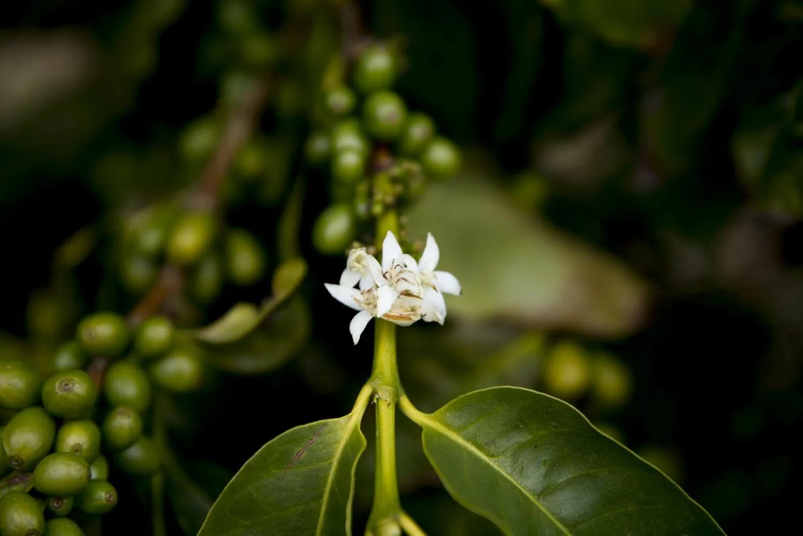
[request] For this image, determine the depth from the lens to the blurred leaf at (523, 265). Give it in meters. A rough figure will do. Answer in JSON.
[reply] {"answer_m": 0.35}
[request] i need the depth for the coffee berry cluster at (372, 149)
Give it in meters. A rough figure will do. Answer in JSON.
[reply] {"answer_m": 0.31}
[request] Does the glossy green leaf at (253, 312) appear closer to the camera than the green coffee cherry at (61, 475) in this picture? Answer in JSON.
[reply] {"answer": false}
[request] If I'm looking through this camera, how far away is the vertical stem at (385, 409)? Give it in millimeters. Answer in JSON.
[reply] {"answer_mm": 250}
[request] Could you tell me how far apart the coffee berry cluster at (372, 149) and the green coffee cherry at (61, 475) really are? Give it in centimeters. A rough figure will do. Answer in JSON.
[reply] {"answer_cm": 12}
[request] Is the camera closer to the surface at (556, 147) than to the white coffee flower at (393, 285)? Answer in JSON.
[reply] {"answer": false}
